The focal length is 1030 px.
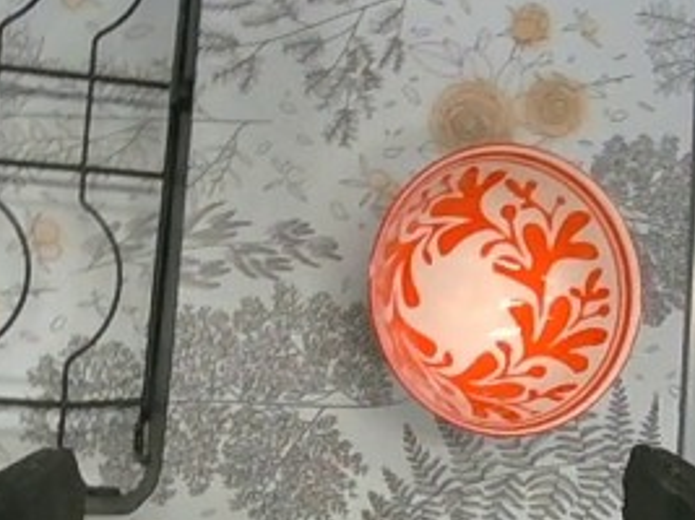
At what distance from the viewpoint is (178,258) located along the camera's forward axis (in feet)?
1.41

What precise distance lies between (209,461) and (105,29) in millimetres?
184

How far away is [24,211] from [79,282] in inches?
1.40

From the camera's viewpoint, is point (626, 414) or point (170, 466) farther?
point (626, 414)

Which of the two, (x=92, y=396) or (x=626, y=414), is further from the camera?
(x=626, y=414)

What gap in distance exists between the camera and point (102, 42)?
431 mm

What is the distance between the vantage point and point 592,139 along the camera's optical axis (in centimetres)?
48.0

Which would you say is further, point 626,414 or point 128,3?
point 626,414

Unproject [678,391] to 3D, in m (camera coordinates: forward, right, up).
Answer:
(0.477, 0.156, -0.062)

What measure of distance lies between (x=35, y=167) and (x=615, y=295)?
240 millimetres

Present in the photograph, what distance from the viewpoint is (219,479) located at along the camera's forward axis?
0.42m

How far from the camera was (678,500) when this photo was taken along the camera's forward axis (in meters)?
0.12

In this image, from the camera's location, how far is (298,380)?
1.431 feet

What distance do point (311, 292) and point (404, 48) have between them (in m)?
0.12

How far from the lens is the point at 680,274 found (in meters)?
0.48

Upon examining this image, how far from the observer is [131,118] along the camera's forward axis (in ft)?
1.41

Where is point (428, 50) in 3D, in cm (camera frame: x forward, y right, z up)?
(46.5, 3.6, 9.3)

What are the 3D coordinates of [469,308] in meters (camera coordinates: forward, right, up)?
(0.442, 0.053, -0.021)

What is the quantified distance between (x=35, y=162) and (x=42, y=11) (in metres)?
0.06

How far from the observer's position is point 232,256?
435mm

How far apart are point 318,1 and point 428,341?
15.6 centimetres
